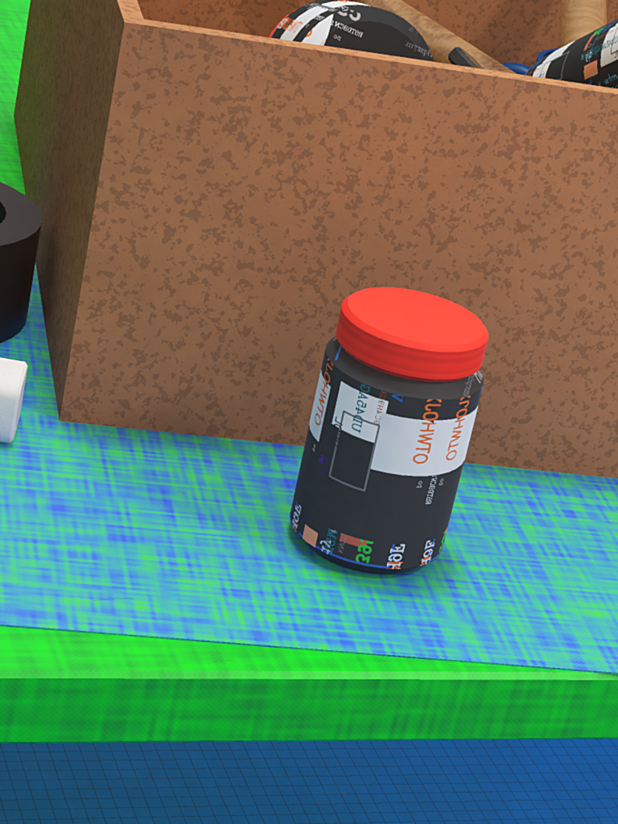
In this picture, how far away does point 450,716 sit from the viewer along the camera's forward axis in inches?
30.84

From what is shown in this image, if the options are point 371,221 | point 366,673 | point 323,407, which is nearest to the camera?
point 366,673

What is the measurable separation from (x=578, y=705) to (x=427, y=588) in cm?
7.3

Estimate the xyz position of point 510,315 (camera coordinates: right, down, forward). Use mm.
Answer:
(84, -40, 913)

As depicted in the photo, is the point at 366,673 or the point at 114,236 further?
the point at 114,236

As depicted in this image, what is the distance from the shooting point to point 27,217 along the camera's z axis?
969 millimetres

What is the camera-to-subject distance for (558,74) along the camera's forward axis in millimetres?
1015

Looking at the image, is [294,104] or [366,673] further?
[294,104]

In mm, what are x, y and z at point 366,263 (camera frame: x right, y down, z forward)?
(23, -61, 891)

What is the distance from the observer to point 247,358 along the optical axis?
90.1 cm

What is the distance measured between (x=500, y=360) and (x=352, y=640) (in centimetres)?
18.6

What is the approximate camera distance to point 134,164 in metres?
0.856

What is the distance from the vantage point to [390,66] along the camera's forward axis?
0.856 meters

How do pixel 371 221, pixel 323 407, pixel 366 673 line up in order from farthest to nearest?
pixel 371 221, pixel 323 407, pixel 366 673

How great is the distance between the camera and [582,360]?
0.928m

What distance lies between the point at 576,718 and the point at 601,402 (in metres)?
0.182

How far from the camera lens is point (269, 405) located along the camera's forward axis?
35.90 inches

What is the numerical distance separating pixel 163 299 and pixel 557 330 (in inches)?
6.60

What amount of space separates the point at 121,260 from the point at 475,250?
0.146 m

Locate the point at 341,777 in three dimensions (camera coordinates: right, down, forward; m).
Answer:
(0.033, 0.368, 2.195)

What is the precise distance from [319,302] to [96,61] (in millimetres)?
137

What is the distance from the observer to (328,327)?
0.901 meters
